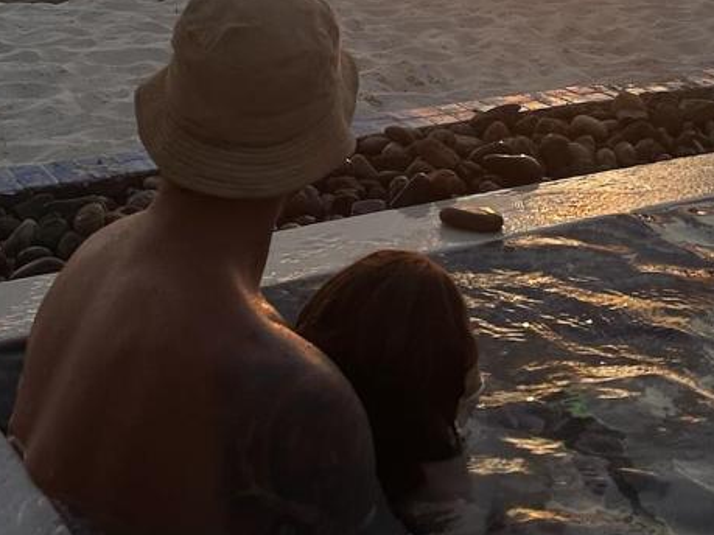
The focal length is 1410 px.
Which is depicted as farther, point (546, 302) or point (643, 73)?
point (643, 73)

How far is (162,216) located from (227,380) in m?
0.32

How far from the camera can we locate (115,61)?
778 cm

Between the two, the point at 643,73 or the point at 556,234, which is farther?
the point at 643,73

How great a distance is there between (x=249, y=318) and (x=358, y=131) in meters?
3.50

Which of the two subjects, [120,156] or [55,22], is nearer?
[120,156]

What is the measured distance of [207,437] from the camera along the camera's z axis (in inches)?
91.9

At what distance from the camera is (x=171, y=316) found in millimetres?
2320

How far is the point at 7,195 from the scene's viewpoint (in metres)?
5.02

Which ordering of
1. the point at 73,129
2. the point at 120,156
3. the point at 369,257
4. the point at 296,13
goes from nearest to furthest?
1. the point at 296,13
2. the point at 369,257
3. the point at 120,156
4. the point at 73,129

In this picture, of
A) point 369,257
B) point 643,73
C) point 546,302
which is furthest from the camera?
point 643,73

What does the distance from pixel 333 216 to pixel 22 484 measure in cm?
241

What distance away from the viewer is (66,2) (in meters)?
9.57

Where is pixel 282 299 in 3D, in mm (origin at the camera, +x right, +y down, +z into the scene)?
(-203, 86, 3858)

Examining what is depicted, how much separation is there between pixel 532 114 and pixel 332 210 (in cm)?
134

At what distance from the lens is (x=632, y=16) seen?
9311mm

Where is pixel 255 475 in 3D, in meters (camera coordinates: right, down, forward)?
(-0.17, 0.34, 2.37)

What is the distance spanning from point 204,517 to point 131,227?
20.7 inches

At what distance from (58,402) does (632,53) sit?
20.7 ft

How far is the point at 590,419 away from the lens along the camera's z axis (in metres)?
3.37

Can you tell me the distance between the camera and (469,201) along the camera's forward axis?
467 cm

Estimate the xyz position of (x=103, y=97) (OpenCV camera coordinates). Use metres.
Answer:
(-1.26, -0.85, 7.07)

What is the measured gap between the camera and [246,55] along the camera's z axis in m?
2.24
